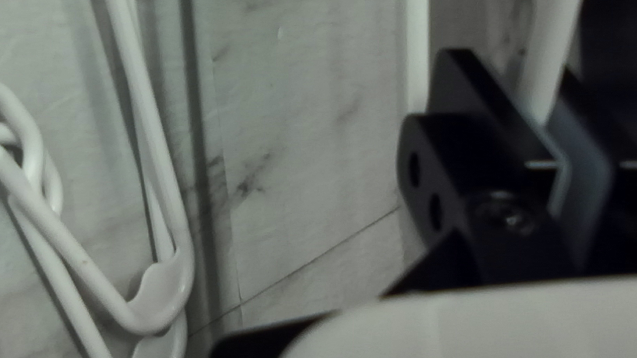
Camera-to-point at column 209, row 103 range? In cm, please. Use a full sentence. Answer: The point at column 209, row 103 lies at roughly 27.5 cm from the camera.
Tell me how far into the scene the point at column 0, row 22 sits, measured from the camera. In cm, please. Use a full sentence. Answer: Relative to the camera, the point at column 0, row 22 sits at a depth of 20.2 cm.
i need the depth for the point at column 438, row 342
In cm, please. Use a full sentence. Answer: The z-distance from the camera to the point at column 438, row 342 is 7.7 cm.
